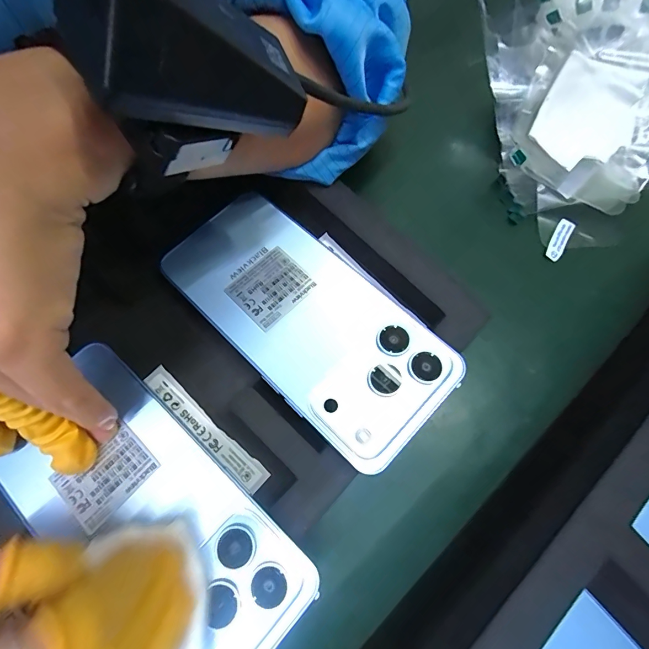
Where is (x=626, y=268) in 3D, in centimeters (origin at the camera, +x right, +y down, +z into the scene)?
(20.6, -3.8, 27.0)

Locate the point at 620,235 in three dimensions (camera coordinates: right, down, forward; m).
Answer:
(0.191, -0.057, 0.256)

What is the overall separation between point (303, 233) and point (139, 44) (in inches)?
5.34

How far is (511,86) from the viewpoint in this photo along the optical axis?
0.271 m

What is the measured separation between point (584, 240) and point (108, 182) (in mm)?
277

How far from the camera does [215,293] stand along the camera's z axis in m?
0.209

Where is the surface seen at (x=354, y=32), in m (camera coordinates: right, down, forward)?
(0.013, -0.125, 0.168)

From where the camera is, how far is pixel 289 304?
0.676 feet

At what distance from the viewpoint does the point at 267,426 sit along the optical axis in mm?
186

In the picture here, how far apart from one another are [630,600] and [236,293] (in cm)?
21.7

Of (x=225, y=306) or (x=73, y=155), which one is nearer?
(x=73, y=155)

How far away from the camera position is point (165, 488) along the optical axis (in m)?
0.173

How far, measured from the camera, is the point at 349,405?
18.4cm

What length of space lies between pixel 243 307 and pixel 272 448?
0.243 ft

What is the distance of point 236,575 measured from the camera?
157mm

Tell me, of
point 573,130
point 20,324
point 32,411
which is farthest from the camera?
point 573,130

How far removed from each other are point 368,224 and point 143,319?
0.137 m

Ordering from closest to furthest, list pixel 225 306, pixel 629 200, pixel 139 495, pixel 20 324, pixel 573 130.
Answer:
pixel 20 324
pixel 139 495
pixel 225 306
pixel 629 200
pixel 573 130

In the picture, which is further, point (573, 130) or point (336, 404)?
point (573, 130)

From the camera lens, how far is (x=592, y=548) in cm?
15.6

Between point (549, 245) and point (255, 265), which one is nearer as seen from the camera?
point (255, 265)

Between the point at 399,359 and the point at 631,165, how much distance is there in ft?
0.676

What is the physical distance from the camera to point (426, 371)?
189 millimetres
